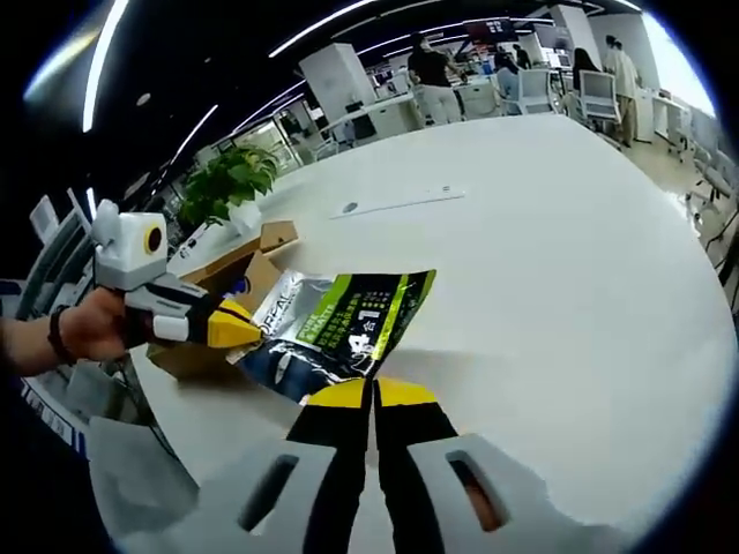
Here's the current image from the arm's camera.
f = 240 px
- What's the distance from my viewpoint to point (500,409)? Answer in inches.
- 6.2 in
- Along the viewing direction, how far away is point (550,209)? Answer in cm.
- 28.3 cm
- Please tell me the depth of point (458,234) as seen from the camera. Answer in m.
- 0.325 m
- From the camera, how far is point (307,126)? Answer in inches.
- 194.3 in
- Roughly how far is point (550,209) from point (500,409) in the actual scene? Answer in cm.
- 29.2 cm
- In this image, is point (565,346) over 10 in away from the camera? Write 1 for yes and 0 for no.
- 0
